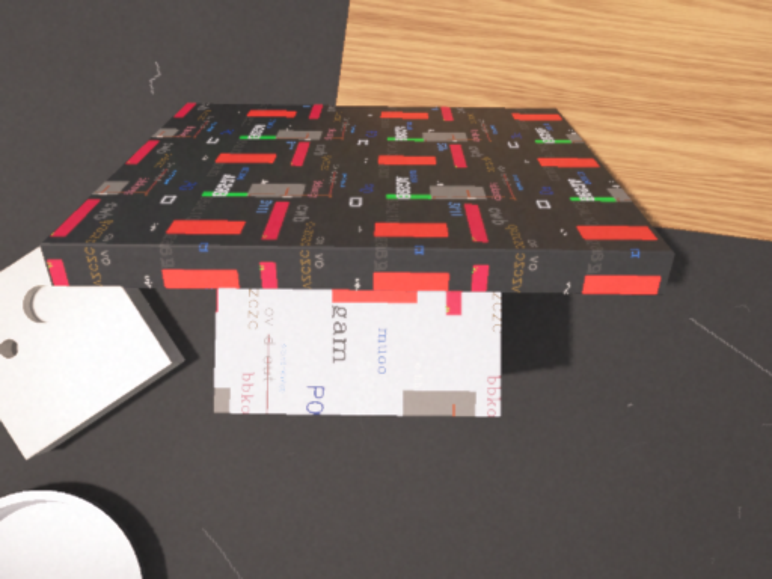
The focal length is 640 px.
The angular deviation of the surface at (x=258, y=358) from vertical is 90 degrees.
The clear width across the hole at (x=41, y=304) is 1.8 centimeters.
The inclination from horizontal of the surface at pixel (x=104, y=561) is 0 degrees.
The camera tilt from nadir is 3 degrees.
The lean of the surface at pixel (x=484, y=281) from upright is 56 degrees.
